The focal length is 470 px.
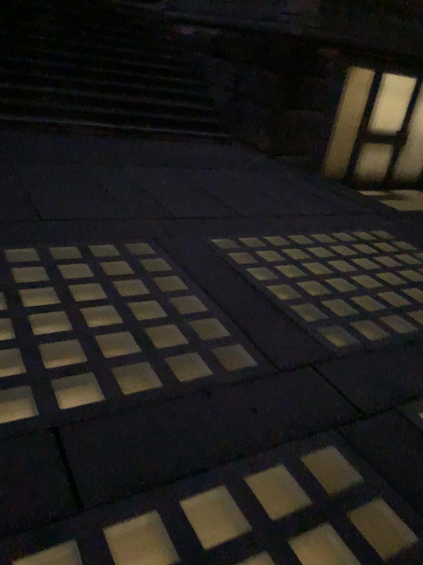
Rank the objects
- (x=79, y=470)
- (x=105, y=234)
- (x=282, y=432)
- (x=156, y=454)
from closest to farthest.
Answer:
(x=79, y=470) < (x=156, y=454) < (x=282, y=432) < (x=105, y=234)

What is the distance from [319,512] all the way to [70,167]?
14.0ft

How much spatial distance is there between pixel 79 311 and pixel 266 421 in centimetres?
120

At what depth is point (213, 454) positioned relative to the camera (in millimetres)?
1828

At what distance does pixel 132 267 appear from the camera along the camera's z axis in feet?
10.4

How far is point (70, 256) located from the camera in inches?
126

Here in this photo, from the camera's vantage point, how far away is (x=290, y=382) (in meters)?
2.32

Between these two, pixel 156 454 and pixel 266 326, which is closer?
pixel 156 454

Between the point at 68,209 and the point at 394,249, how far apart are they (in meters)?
3.05

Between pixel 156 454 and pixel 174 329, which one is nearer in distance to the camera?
pixel 156 454

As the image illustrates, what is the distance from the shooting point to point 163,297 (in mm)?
2879

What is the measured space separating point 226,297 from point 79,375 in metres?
1.18

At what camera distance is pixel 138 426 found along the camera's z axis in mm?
1890

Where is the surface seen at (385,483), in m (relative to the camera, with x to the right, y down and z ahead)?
(0.69, 0.81, 1.83)

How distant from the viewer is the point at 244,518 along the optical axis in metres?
1.59

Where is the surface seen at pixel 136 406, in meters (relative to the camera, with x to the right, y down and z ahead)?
(-0.32, 0.55, 1.99)

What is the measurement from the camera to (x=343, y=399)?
89.1 inches

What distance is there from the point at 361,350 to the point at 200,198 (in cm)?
269

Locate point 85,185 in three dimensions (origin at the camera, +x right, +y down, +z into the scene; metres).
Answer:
(-1.22, -0.89, 4.55)

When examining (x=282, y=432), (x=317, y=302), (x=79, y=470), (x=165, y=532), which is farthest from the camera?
(x=317, y=302)

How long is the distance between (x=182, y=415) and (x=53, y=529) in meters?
0.69

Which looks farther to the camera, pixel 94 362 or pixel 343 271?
pixel 343 271

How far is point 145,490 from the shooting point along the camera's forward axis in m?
1.63
